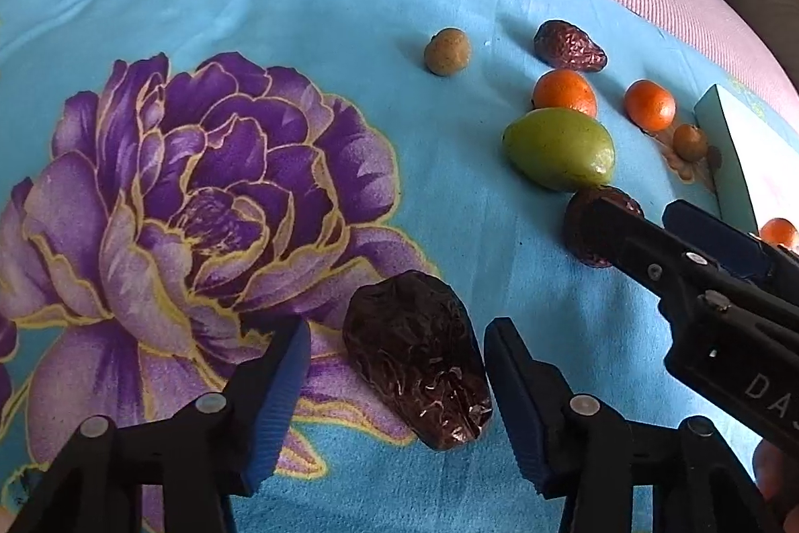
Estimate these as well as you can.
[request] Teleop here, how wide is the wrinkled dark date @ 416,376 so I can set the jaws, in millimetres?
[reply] The wrinkled dark date @ 416,376: about 34mm.
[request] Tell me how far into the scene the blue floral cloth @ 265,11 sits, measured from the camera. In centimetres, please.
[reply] Maybe 19.9cm.
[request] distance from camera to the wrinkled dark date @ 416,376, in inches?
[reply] 4.1in or so.
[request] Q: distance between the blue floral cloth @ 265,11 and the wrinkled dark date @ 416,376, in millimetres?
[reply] approx 197mm
